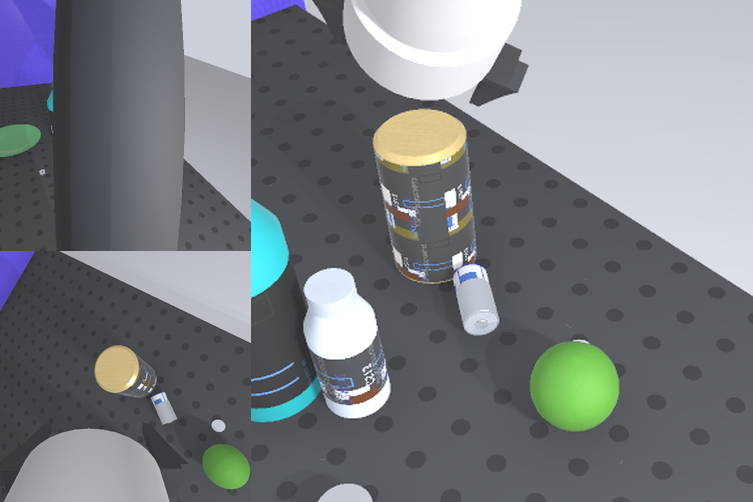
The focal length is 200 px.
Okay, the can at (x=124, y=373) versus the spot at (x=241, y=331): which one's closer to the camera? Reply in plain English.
Of the can at (x=124, y=373) and the spot at (x=241, y=331), nearest the camera position is the can at (x=124, y=373).
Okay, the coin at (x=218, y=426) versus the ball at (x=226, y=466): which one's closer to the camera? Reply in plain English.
Of the coin at (x=218, y=426) and the ball at (x=226, y=466), nearest the camera position is the ball.
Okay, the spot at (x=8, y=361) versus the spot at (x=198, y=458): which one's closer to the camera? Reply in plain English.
Of the spot at (x=8, y=361) and the spot at (x=198, y=458), nearest the camera position is the spot at (x=198, y=458).
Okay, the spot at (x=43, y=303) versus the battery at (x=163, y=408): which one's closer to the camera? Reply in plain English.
Of the spot at (x=43, y=303) and the battery at (x=163, y=408), nearest the camera position is the battery at (x=163, y=408).
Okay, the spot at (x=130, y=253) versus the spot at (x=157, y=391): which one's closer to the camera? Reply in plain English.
Of the spot at (x=130, y=253) and the spot at (x=157, y=391), nearest the camera position is the spot at (x=157, y=391).
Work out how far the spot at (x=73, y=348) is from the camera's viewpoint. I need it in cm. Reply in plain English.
The spot at (x=73, y=348) lies at roughly 44.4 centimetres from the camera.
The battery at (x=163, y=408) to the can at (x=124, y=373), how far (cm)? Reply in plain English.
Going straight from the battery at (x=163, y=408) to the can at (x=124, y=373) covers 11.1 centimetres.
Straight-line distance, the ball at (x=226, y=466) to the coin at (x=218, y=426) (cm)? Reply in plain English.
The actual distance between the ball at (x=226, y=466) and the coin at (x=218, y=426) is close to 7.1 centimetres.
